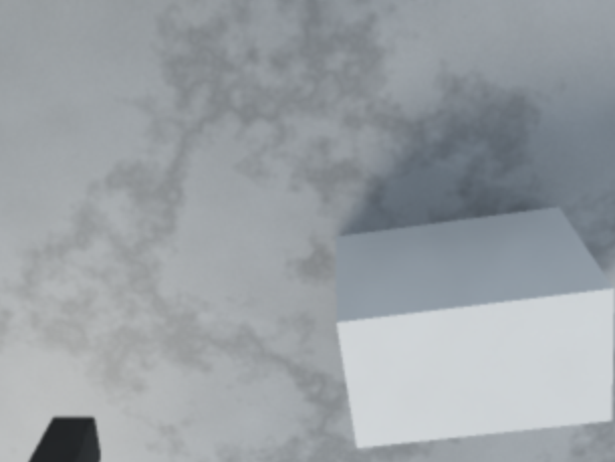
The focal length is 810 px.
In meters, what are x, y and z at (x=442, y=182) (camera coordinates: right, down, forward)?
(0.033, -0.012, 0.198)

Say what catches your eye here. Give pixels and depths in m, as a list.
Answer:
- block (472, 327): 0.164 m

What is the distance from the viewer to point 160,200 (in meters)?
0.201

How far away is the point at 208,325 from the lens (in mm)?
215

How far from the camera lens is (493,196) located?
0.652ft

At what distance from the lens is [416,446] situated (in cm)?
23.0

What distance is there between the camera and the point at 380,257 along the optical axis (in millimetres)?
189

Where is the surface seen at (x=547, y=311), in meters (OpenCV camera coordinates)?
(0.048, 0.016, 0.162)

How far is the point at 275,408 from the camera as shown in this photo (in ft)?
0.740

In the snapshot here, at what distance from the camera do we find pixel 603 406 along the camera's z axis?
171mm

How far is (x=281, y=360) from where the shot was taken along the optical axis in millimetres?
219
